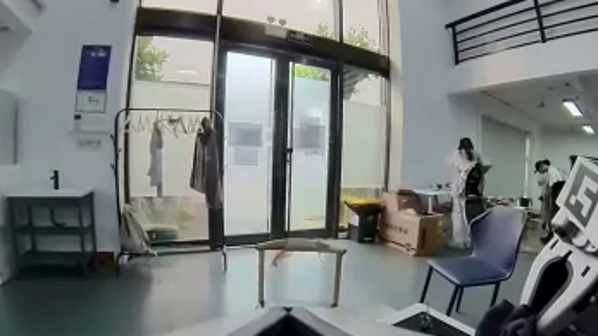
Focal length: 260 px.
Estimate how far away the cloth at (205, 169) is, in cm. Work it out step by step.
Physical size: about 71.9 cm
Endpoints: (205, 119), (205, 199)
Size in the image = 199 - 119 = 80 px
Depth = focal length * physical size / size in the image = 260 * 71.9 / 80 = 233.7 cm
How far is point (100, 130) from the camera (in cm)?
204.6
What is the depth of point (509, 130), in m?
4.546
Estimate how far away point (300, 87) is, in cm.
305.9
